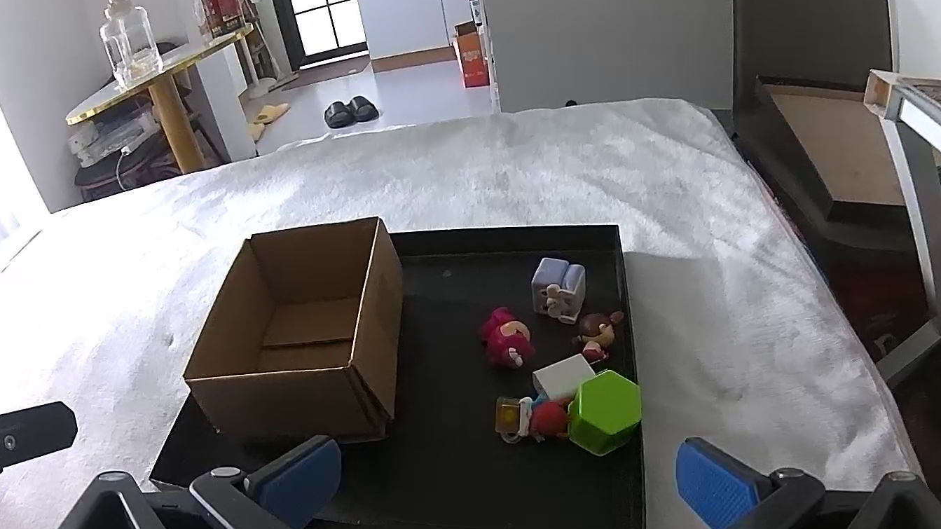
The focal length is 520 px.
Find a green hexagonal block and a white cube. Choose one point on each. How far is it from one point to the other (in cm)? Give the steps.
Green hexagonal block: at (607, 412), depth ≈ 36.1 cm
White cube: at (563, 375), depth ≈ 42.8 cm
Offset in the image plane ≈ 3.0 cm
Depth offset = 42.8 - 36.1 = 6.7 cm
Total distance = sqrt(offset in the image plane^2 + depth offset^2) = sqrt(3.0^2 + 6.7^2) = 7.3 cm
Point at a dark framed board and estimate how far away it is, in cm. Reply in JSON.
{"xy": [829, 155], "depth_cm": 64.4}
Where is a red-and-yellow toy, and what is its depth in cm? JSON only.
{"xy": [528, 417], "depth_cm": 39.8}
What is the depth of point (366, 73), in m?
2.84
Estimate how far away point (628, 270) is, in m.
0.54
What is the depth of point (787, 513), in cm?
7.1
